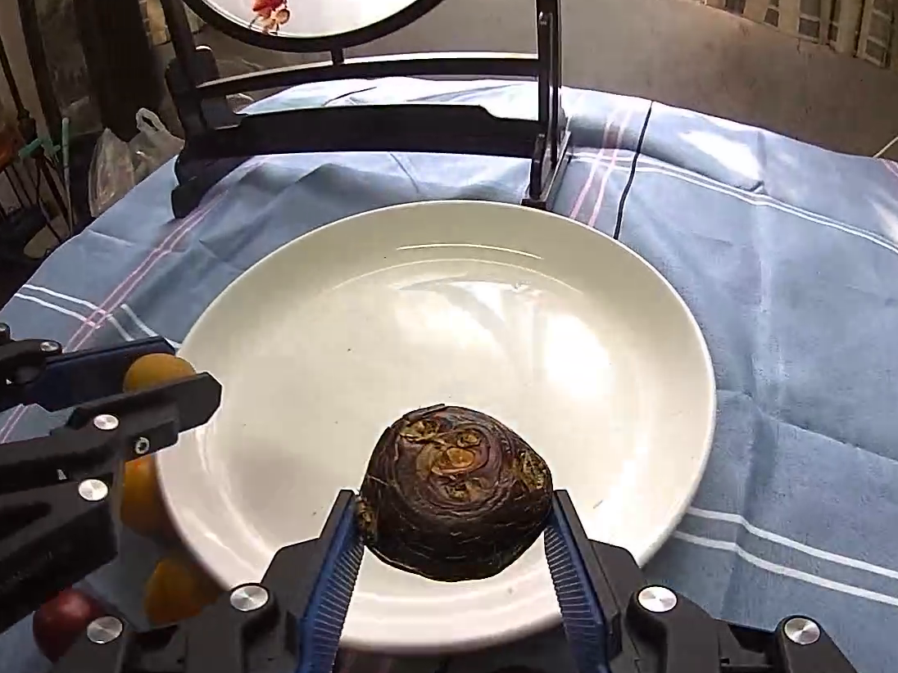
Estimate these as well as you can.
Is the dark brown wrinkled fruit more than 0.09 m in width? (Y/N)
N
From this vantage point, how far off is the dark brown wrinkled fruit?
0.104 m
